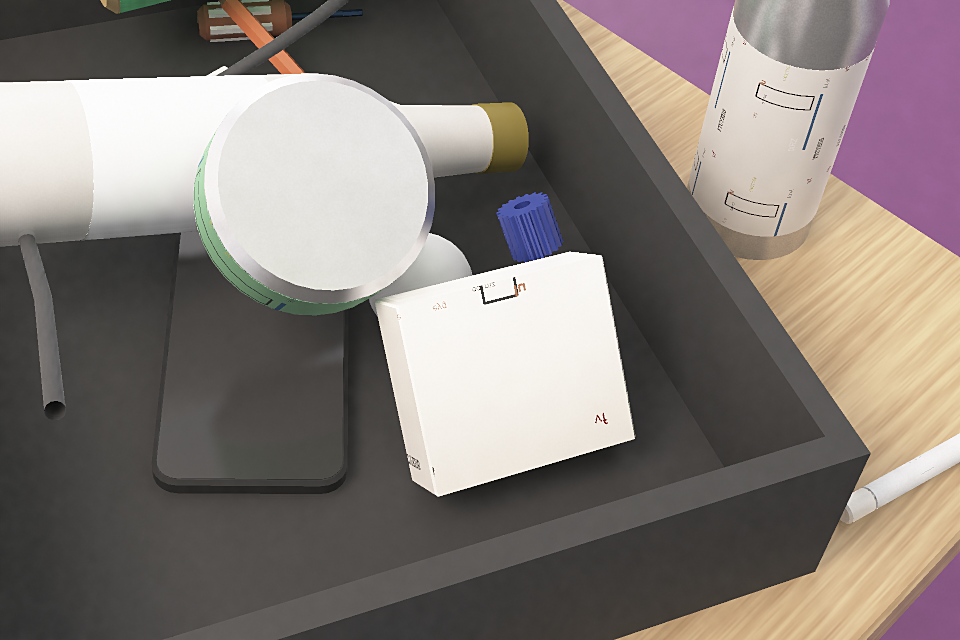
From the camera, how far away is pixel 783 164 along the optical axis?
630 mm

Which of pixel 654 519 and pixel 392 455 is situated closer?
pixel 654 519

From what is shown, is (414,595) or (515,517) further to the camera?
(515,517)

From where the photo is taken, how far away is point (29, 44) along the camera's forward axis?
0.72 meters

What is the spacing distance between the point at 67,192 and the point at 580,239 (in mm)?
229

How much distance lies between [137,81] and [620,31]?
177.5 centimetres

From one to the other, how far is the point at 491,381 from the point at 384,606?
0.388 feet

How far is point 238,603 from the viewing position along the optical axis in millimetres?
535

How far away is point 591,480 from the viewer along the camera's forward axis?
58.3 centimetres

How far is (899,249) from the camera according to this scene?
2.248 ft

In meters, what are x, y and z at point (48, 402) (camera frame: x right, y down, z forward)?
(-0.116, 0.022, 0.409)

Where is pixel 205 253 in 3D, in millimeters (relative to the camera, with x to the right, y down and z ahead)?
(-114, -28, 632)

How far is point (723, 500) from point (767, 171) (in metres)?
0.19

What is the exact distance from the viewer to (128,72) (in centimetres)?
71.5

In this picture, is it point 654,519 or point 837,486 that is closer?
point 654,519

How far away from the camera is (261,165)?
1.759ft

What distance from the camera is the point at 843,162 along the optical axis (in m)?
2.13
